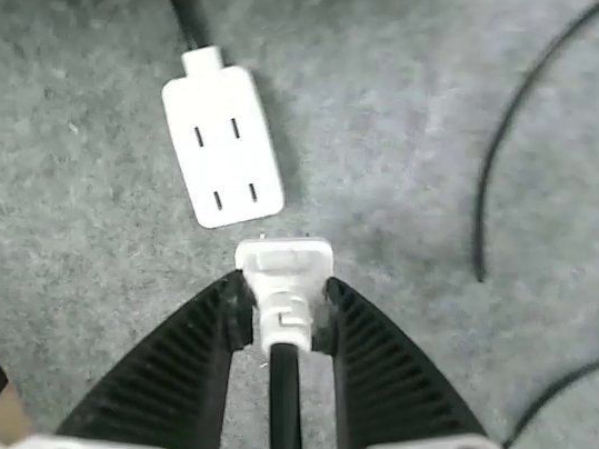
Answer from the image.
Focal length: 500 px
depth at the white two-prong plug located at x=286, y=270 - 13.1 cm.
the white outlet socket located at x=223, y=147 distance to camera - 16.8 cm.
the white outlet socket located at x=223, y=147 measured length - 5.9 cm.
